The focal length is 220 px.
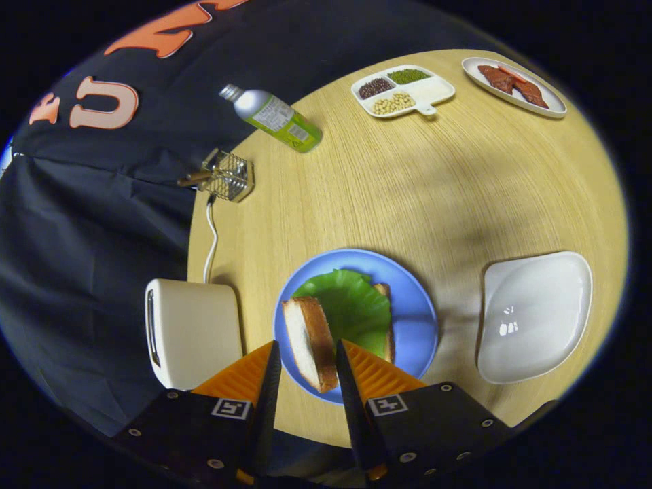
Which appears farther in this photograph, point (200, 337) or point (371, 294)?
point (200, 337)

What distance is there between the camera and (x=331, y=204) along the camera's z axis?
0.309 meters

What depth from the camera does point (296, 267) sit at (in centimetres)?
32.0

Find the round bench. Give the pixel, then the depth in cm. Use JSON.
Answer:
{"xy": [441, 196], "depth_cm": 21.9}

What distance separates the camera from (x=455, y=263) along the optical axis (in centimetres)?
19.8

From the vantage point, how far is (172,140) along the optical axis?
2.036 ft

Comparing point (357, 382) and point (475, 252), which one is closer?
point (357, 382)

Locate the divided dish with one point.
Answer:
(405,92)

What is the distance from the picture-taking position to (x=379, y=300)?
0.685ft

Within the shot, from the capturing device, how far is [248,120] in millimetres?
264

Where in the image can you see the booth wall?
(83,224)

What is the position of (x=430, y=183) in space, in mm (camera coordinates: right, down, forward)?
(122, -82, 229)

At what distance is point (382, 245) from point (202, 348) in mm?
313

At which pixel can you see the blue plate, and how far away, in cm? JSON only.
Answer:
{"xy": [415, 305], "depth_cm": 19.2}

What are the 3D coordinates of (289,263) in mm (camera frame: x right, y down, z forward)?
(-54, 33, 329)

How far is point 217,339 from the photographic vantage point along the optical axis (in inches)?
11.81

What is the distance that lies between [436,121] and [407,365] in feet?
1.111

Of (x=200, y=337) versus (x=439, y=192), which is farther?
(x=200, y=337)

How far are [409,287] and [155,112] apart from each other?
822mm

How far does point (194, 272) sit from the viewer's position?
542 millimetres

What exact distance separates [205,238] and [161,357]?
1.298 ft
